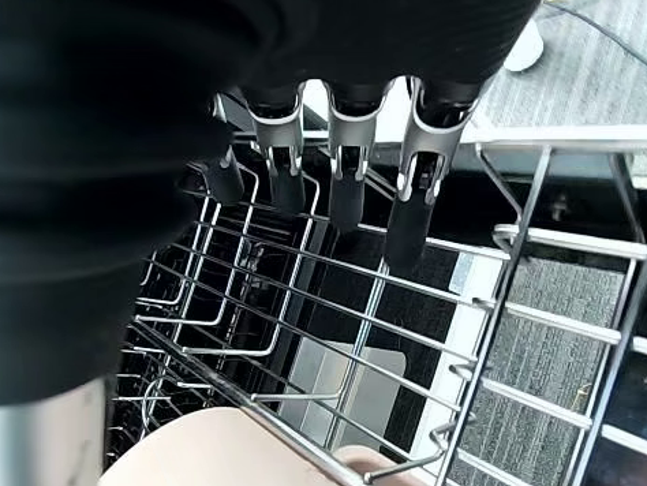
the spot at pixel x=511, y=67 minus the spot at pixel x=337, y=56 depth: 0.691 metres
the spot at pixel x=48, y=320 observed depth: 0.058 metres
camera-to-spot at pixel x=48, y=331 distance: 0.058 metres
